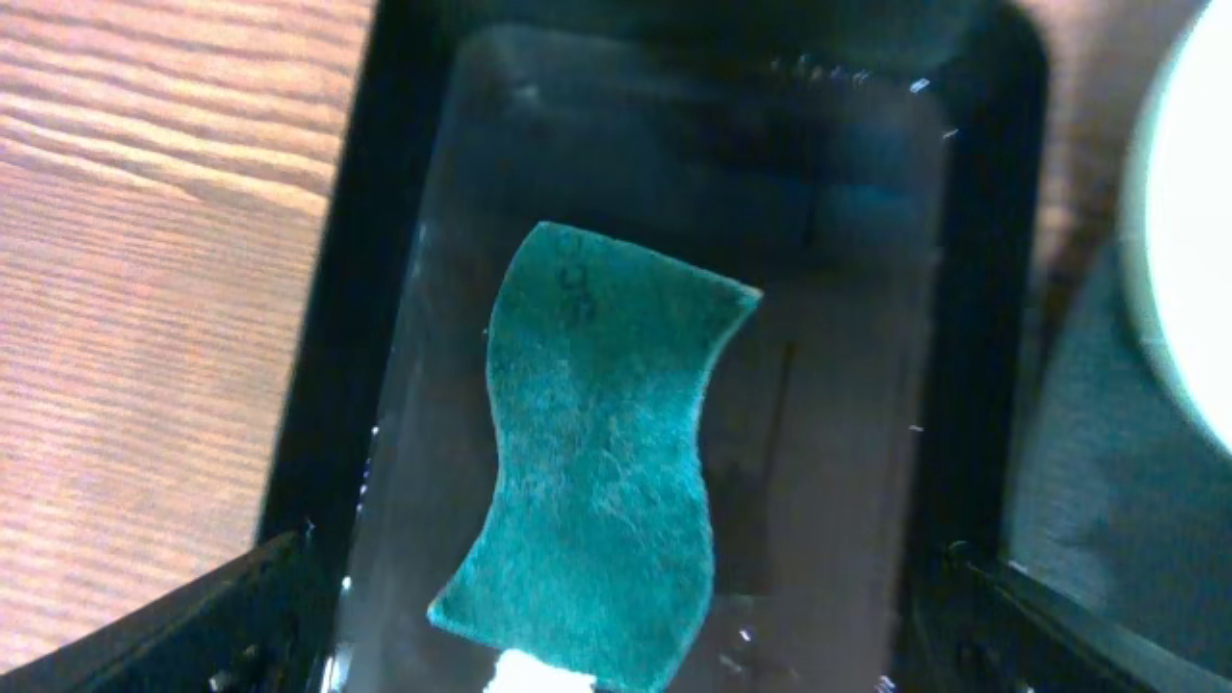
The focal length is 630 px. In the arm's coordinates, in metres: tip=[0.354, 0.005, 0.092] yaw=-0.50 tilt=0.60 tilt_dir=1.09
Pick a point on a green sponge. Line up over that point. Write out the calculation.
Green sponge: pixel (580, 586)
Where the gripper would land: (620, 510)
Gap right in the picture ≈ -0.010 m
Gap up in the picture ≈ -0.021 m
Picture right, in the arm's axes = (cos(yaw), sin(yaw)) = (cos(-0.50), sin(-0.50)) = (0.878, -0.479)
Picture up, in the arm's axes = (-sin(yaw), cos(yaw)) = (0.479, 0.878)
Move = gap right × picture right + gap up × picture up = -0.010 × (0.878, -0.479) + (-0.021) × (0.479, 0.878) = (-0.019, -0.014) m
New position = tip + move = (0.354, 0.005) + (-0.019, -0.014) = (0.335, -0.009) m
Length of the move = √((-0.019)² + (-0.014)²) = 0.024 m
Lined up to begin with (within 0.02 m)? 0.024 ≥ 0.02, so no
